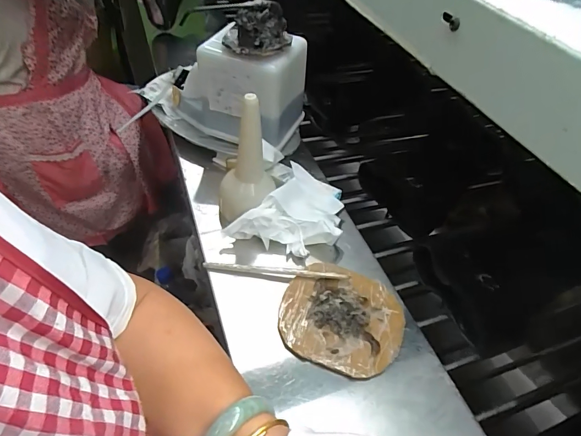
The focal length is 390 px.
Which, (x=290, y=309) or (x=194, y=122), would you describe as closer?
(x=290, y=309)

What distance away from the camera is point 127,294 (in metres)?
0.337

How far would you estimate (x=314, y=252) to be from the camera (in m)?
0.585

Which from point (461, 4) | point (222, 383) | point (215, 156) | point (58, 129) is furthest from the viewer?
point (58, 129)

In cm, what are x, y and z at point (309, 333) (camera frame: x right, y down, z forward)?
(2.3, 14.0, 46.9)

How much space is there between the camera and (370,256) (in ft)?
1.911

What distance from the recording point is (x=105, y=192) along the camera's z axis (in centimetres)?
103.3

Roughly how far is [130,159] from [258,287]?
49.0 centimetres

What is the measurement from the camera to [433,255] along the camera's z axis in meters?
0.561

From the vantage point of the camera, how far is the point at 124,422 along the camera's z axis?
9.46 inches

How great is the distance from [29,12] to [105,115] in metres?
0.279

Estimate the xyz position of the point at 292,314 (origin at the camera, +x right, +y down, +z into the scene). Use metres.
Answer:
(0.003, 0.121, 0.489)

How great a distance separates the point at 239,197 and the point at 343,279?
0.206 metres

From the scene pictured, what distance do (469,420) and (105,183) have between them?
0.957 m

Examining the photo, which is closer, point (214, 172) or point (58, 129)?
point (214, 172)

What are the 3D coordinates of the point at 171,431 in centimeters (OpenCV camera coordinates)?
(-8.6, 15.4, 28.0)

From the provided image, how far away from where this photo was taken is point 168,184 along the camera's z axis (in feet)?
3.638

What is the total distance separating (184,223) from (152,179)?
175mm

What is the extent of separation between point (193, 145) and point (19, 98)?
46.3 centimetres

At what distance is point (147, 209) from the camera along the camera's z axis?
1.130m

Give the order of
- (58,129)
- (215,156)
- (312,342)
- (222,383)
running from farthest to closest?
(58,129) → (215,156) → (312,342) → (222,383)

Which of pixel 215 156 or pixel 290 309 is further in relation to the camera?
pixel 215 156

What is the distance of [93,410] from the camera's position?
22.3 cm
